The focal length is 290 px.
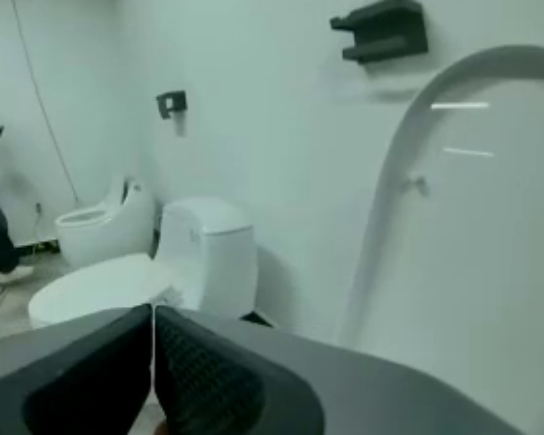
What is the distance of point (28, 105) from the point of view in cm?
150.8

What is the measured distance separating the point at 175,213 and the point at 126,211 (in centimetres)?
71.7

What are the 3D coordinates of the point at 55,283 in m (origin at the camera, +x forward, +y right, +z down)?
(0.792, -0.691, 0.253)

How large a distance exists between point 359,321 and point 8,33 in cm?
260.3

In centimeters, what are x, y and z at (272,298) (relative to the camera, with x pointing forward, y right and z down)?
(117.2, 0.8, 31.3)

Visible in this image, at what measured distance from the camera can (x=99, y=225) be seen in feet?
4.660

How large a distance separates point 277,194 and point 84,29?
2.028 m

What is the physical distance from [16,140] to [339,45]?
2.191 meters

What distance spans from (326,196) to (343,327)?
1.352 feet

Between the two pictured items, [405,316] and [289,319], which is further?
[289,319]

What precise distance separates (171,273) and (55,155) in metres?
1.603

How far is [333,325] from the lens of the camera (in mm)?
945

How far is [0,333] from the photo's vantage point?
39.02 inches

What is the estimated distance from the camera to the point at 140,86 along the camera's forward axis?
1713 mm

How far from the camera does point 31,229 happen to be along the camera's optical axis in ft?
5.734

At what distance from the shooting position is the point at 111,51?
1.781 metres

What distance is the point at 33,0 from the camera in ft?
4.277

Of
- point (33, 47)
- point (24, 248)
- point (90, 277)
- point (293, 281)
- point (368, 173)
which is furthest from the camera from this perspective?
point (24, 248)

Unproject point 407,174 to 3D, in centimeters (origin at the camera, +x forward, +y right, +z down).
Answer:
(43.3, 19.6, -5.5)

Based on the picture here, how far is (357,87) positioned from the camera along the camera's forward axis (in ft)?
2.196

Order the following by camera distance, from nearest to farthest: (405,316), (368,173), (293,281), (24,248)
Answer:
(405,316), (368,173), (293,281), (24,248)

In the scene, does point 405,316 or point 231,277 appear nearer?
point 405,316

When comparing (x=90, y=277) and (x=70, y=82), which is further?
(x=70, y=82)
